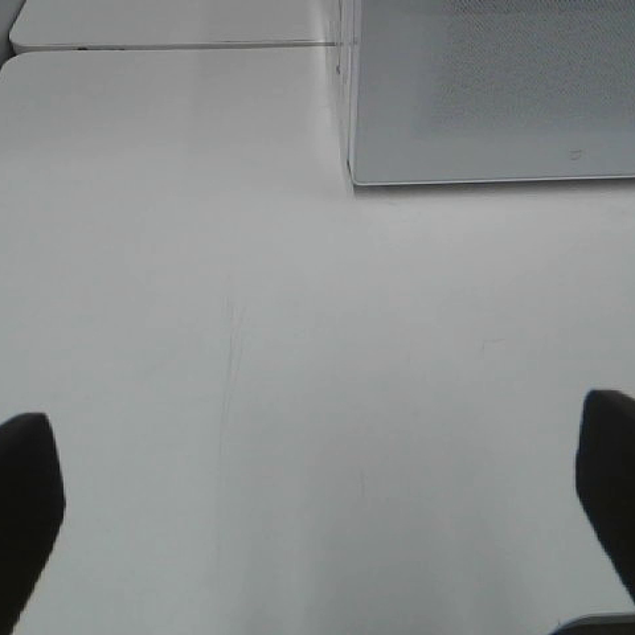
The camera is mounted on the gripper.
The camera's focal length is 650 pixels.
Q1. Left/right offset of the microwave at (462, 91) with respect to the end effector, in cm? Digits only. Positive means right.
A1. +10.8

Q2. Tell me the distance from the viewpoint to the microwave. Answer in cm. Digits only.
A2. 48.3

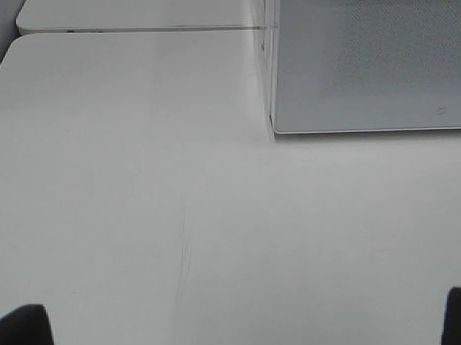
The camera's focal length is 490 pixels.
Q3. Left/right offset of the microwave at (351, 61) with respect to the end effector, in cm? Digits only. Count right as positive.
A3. +10.3

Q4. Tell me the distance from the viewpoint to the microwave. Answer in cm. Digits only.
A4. 48.1

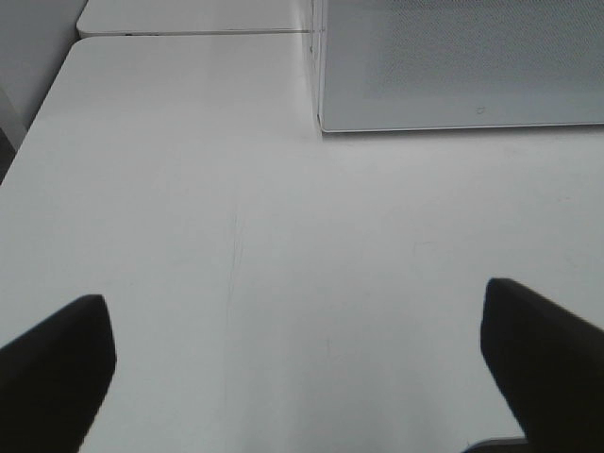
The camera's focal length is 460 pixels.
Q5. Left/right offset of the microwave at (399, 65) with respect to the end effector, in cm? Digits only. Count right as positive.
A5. +10.8

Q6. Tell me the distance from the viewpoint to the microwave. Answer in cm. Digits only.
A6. 48.3

